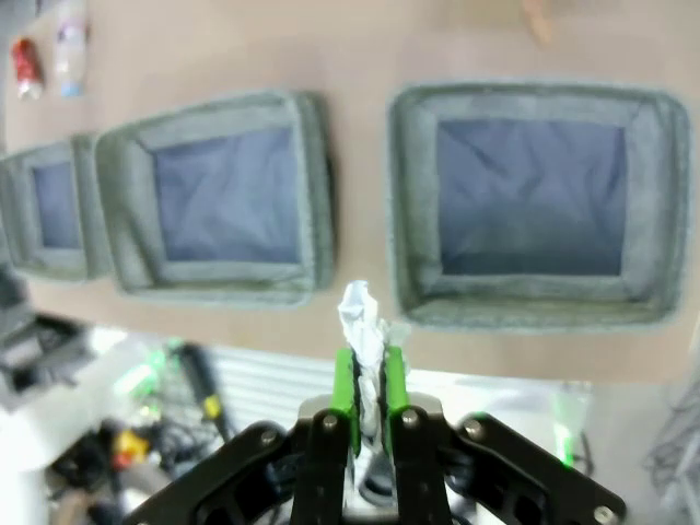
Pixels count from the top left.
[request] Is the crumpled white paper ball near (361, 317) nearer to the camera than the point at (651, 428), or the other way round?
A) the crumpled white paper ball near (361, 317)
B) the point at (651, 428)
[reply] A) the crumpled white paper ball near (361, 317)
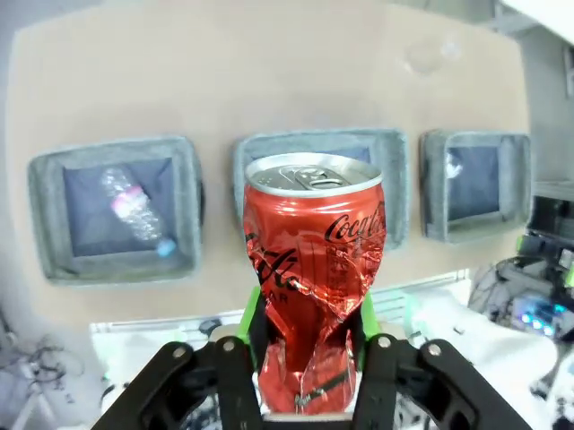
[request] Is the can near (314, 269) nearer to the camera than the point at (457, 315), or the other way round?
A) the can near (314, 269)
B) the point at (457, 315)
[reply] A) the can near (314, 269)
